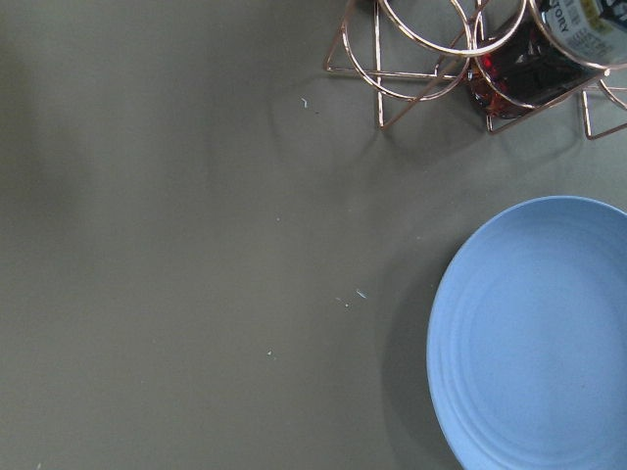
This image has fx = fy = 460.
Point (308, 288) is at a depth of 0.320 meters.
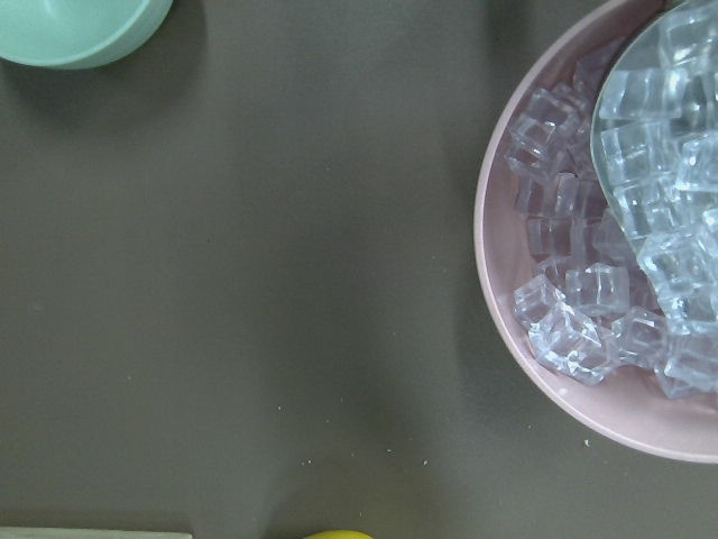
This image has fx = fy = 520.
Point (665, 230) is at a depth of 0.223 meters.
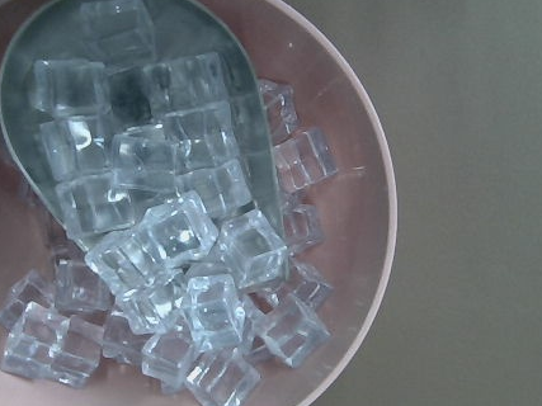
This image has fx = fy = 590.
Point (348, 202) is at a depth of 0.279 meters.
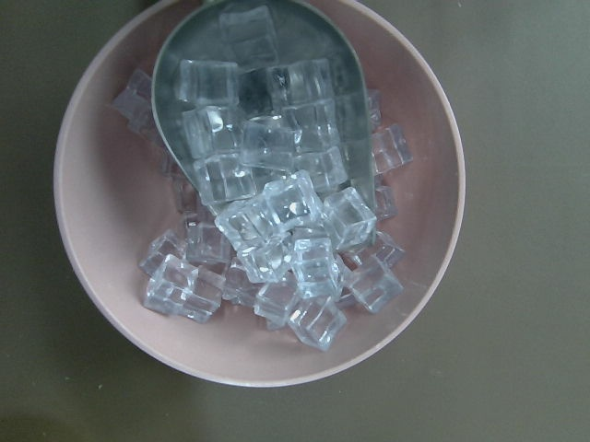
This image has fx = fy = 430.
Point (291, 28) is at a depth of 0.199 meters.
